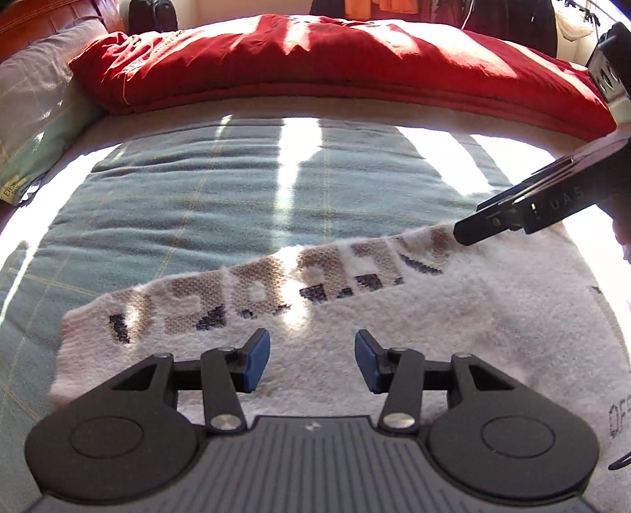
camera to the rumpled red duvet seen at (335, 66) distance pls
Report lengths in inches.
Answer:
19 in or so.
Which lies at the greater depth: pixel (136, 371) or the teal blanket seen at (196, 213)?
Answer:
The teal blanket seen at (196, 213) is further.
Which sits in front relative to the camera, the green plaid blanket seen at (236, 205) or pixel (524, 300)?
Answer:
Pixel (524, 300) is closer to the camera.
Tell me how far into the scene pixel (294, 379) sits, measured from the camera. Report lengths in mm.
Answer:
Estimated at 195 mm.
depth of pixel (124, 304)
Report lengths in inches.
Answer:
Close to 9 in.
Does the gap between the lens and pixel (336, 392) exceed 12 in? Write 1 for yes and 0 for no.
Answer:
0
